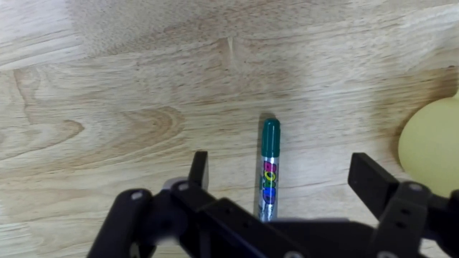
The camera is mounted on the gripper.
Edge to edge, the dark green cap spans 0.6 inches.
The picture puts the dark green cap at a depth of 9.2 inches.
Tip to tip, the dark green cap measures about 1.4 inches.
